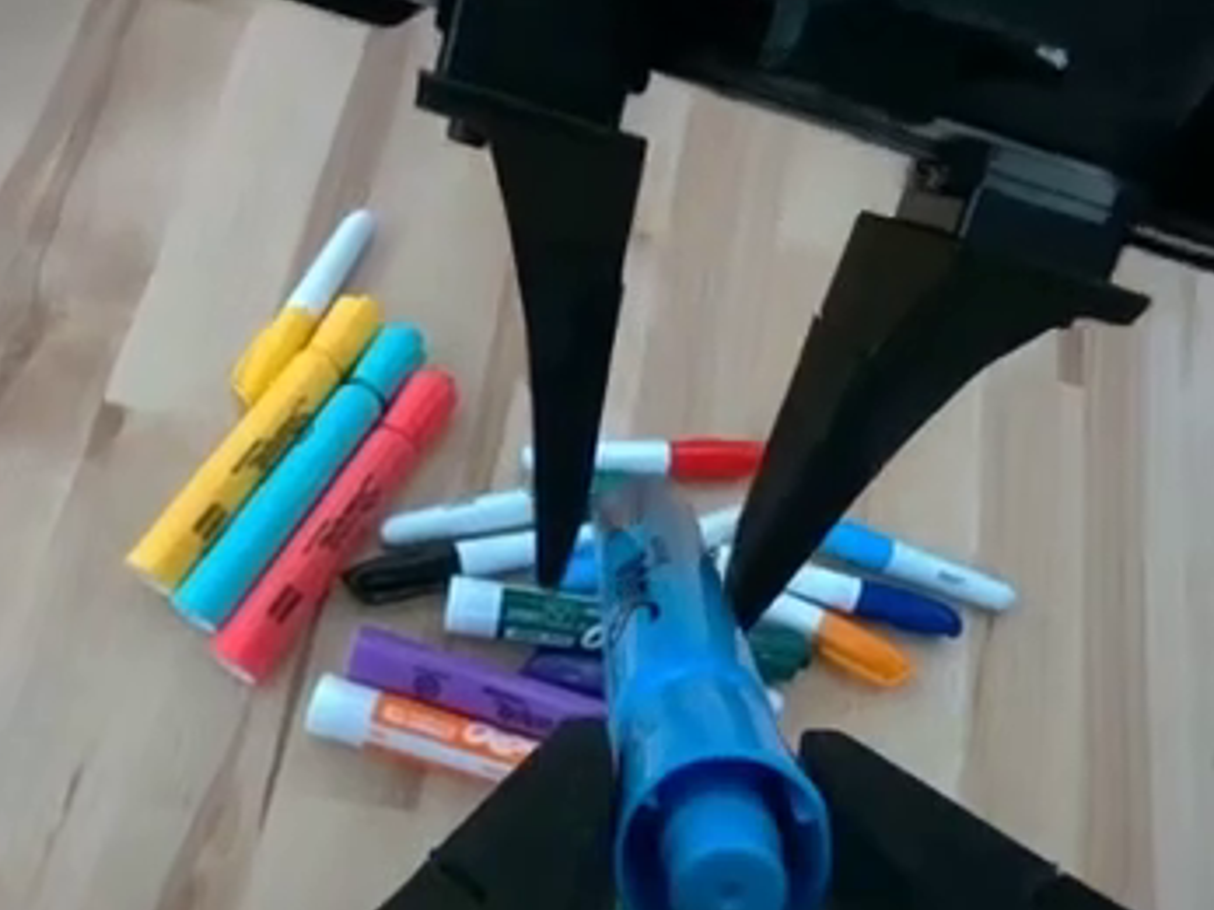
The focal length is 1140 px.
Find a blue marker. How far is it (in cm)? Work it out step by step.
Location: (246, 547)
Opposite edges: (189, 620), (419, 329)
Size in the image = √((419 − 189)² + (620 − 329)²) = 371 px
Actual size ≈ 12.3 cm
Depth = focal length × actual size / size in the image = 1140 × 12.3 / 371 = 37.8 cm
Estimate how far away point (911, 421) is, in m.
0.167
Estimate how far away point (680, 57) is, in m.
0.158
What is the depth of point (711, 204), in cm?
44.6
